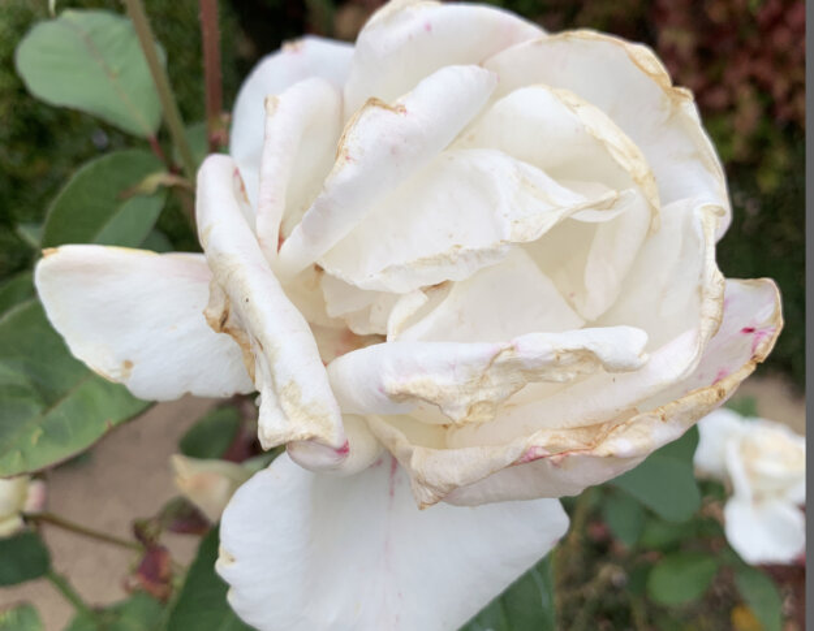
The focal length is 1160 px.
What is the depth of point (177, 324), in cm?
24.4
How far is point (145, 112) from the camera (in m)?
0.331
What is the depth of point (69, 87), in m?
0.326
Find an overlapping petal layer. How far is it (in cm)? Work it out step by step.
Location: (589, 441)
Edge pixels: (417, 496), (772, 344)
Apparent size = sqrt((772 - 417)**2 + (496 - 344)**2) = 386 px
Actual size ~ 7.4 cm
Distance from the camera = focal length * actual size / apparent size = 1160 * 7.4 / 386 = 22.2 cm
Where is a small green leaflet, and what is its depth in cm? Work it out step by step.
Location: (91, 69)
Edge pixels: (29, 31), (160, 111)
Apparent size = sqrt((160 - 29)**2 + (111 - 31)**2) = 153 px
Actual size ~ 4.4 cm
Distance from the camera = focal length * actual size / apparent size = 1160 * 4.4 / 153 = 33.4 cm
